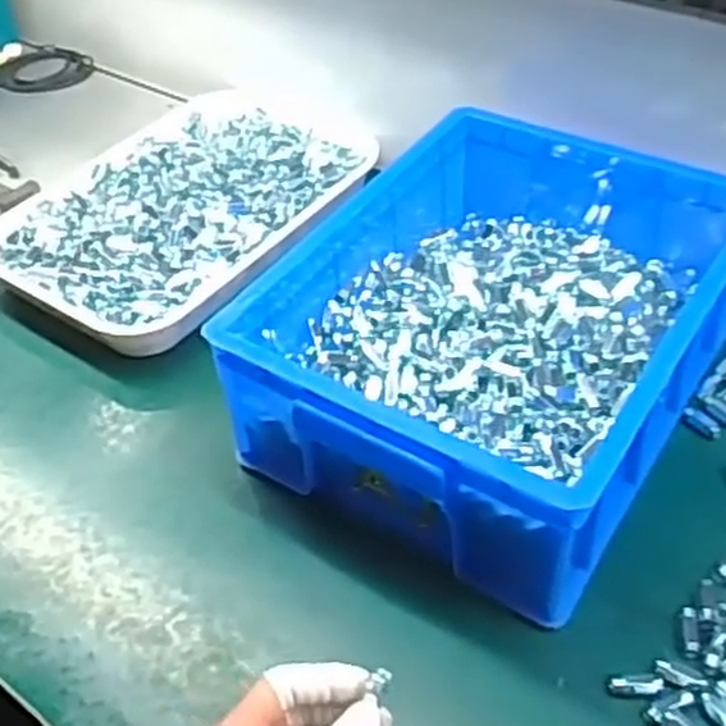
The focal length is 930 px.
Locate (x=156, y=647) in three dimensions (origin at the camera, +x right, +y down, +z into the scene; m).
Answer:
(-0.126, 0.173, 0.573)

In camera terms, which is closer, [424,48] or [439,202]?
[439,202]

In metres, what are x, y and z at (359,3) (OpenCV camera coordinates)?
(-0.004, -0.340, 0.862)

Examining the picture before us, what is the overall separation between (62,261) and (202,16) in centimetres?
39.5

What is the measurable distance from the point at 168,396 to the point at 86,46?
0.621 metres

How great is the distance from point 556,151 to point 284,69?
0.334m

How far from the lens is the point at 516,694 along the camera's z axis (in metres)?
0.545

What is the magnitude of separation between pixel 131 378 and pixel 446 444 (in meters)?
0.315

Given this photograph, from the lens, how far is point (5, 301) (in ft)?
2.657

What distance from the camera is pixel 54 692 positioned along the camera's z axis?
0.553m

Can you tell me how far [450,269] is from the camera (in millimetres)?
675

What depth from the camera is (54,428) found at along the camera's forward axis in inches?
27.93

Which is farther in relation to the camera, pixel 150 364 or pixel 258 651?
pixel 150 364

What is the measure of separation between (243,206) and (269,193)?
0.028 metres

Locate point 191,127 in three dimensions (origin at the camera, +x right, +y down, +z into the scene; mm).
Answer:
(-176, -242, 937)

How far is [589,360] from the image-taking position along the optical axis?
25.05 inches

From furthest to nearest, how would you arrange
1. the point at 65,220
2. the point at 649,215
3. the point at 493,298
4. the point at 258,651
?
the point at 65,220, the point at 649,215, the point at 493,298, the point at 258,651

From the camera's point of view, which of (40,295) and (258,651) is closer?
(258,651)

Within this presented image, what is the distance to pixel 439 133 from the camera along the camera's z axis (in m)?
0.758

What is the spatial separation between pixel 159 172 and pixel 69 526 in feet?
1.219

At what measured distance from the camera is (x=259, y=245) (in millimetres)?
800

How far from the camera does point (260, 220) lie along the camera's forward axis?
822 mm

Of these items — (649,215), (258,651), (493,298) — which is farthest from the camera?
(649,215)
